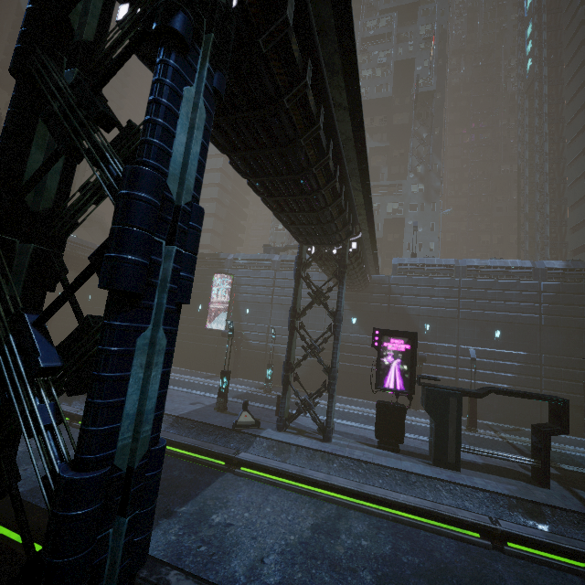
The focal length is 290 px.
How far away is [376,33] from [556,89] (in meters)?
28.1

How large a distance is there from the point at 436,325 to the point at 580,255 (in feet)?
79.1

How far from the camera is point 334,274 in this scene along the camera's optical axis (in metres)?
16.3

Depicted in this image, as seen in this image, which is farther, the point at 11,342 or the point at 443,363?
the point at 443,363

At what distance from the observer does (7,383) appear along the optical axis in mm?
3146

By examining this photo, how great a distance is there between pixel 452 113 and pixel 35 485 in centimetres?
8910

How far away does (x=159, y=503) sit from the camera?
10.2 meters

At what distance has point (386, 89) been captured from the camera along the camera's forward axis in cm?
4441

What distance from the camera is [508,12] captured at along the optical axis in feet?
225

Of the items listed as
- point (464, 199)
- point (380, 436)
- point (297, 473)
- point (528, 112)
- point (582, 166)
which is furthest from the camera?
point (464, 199)

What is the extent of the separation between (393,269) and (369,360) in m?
9.20

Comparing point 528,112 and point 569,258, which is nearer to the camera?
point 569,258

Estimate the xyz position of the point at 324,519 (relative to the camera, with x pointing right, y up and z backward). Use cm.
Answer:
(111, -800, -1030)

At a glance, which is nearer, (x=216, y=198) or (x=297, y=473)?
(x=297, y=473)

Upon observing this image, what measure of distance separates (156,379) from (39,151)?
393 cm

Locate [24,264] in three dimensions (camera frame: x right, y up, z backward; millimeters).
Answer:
(-3930, 408, -4285)

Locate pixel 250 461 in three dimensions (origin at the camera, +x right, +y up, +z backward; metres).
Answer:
(-1.80, -7.30, -12.66)

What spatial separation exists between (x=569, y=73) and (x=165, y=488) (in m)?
63.4

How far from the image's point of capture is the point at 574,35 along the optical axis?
131 ft

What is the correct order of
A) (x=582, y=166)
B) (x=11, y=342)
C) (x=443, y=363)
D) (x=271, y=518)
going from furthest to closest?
1. (x=582, y=166)
2. (x=443, y=363)
3. (x=271, y=518)
4. (x=11, y=342)

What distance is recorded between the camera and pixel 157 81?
3281 mm

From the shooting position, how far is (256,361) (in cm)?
3127

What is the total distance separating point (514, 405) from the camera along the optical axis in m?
23.8
